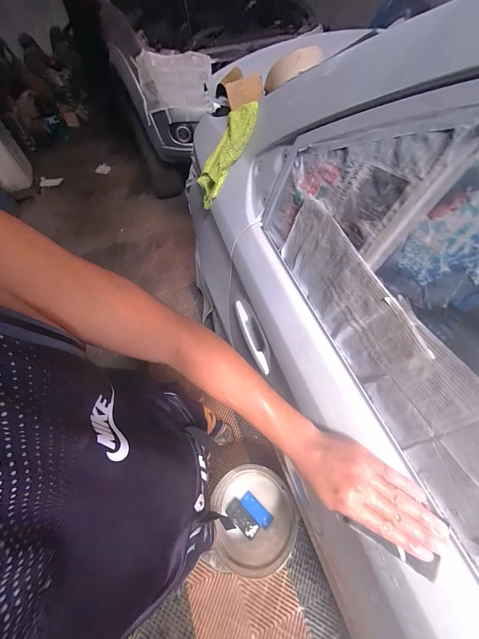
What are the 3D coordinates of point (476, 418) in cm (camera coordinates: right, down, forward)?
(23.9, 10.0, 23.8)

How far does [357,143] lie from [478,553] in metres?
0.512

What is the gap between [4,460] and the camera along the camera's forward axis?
0.505ft

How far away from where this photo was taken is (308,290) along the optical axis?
1.464 ft

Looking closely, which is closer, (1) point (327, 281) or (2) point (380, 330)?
(2) point (380, 330)

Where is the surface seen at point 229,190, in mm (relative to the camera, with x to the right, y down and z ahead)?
(-28, -368, 674)

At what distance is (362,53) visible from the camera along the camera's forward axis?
355 millimetres

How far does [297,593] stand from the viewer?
915 millimetres

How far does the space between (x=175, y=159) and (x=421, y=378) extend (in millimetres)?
2060

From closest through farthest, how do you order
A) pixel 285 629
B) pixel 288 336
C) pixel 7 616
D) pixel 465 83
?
pixel 7 616
pixel 465 83
pixel 288 336
pixel 285 629

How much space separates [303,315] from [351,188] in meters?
0.218

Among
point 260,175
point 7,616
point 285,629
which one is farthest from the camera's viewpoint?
point 285,629

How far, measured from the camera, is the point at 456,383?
25.2 centimetres

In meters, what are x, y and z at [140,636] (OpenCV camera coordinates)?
(-0.369, 1.181, 0.881)

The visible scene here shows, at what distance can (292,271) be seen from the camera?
477 mm

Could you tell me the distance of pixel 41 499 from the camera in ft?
0.591

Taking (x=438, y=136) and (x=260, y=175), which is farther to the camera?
(x=260, y=175)

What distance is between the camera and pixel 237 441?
1227 mm

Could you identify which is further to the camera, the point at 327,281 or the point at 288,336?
the point at 288,336

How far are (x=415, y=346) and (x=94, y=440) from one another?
13.63 inches

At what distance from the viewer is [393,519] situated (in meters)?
0.275

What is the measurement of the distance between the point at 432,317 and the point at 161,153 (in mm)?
2134

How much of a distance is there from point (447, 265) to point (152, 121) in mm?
1983
